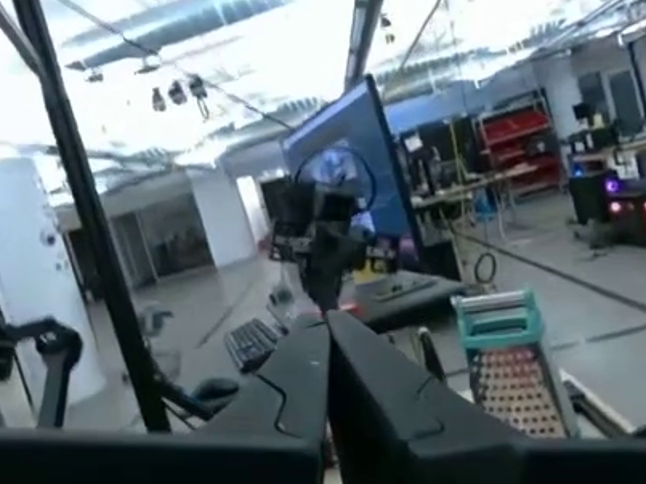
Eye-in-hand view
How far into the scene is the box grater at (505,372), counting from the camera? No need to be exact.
Roughly 79 cm
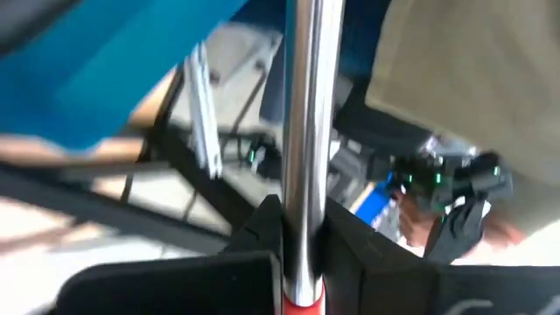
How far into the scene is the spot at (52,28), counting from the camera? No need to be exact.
Roughly 21 cm
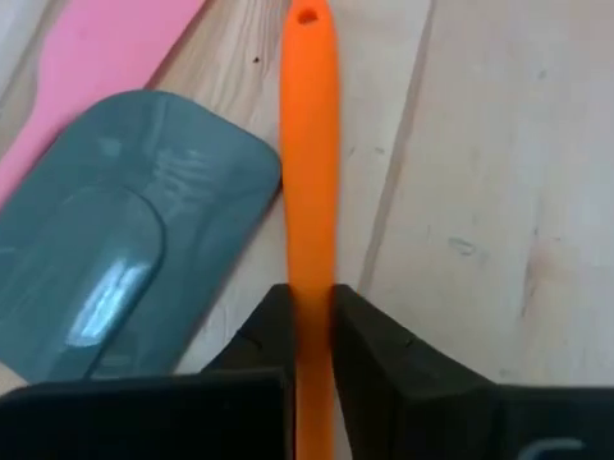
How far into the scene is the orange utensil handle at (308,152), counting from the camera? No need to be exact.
Roughly 11 cm
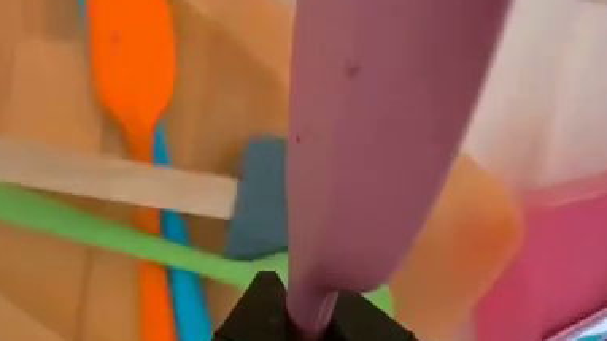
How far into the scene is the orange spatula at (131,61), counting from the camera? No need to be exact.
Roughly 22 cm
